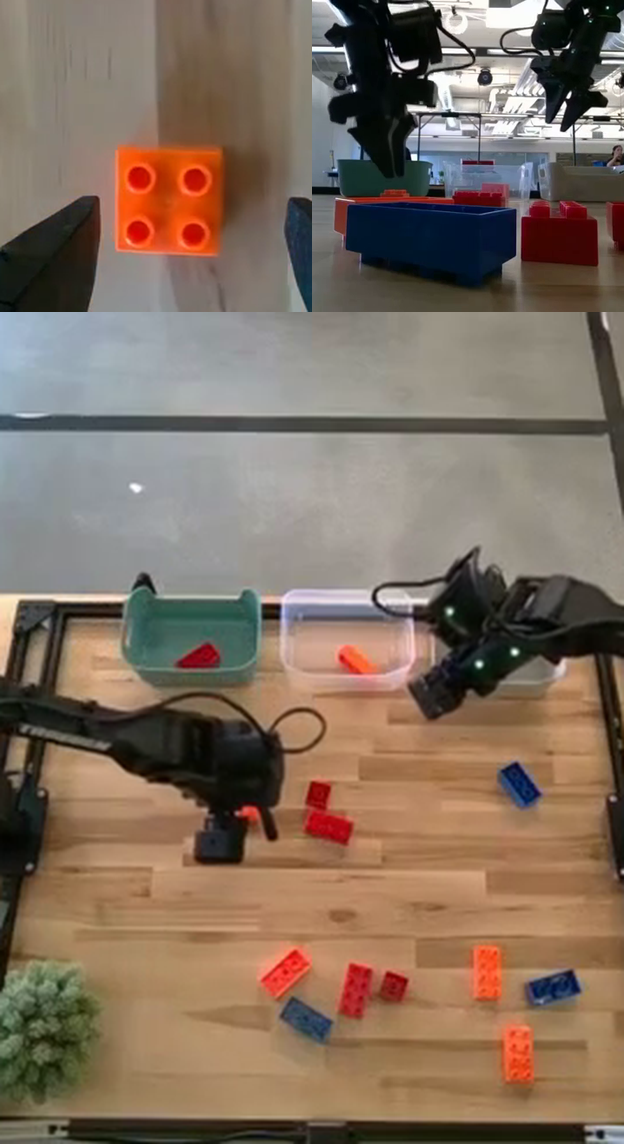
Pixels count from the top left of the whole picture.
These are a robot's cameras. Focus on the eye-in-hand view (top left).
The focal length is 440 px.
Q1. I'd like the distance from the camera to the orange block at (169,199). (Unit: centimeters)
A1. The orange block at (169,199) appears at a camera distance of 12.9 cm.

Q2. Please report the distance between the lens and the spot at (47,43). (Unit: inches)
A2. The spot at (47,43) is at a depth of 5.8 in.

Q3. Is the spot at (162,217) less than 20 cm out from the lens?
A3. yes

